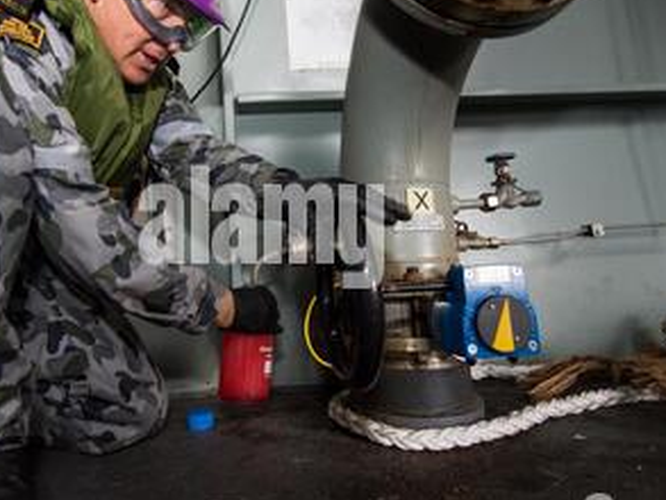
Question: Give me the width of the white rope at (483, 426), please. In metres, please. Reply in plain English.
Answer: The real width of the white rope at (483, 426) is roughly 0.036 m.

